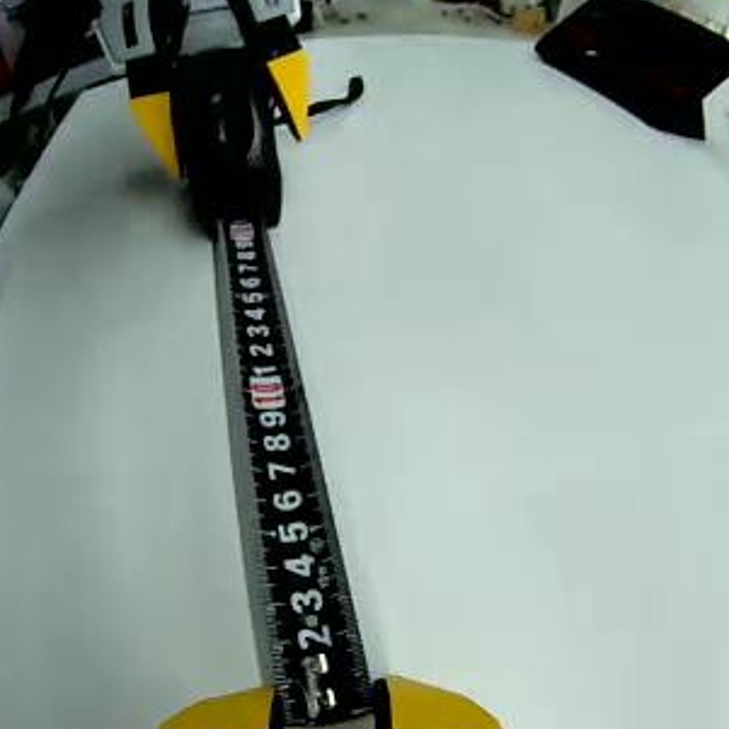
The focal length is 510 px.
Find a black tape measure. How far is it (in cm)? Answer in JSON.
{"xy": [301, 589], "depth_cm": 13.3}
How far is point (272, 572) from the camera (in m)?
0.14
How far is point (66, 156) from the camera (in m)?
0.34
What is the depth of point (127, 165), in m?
0.31
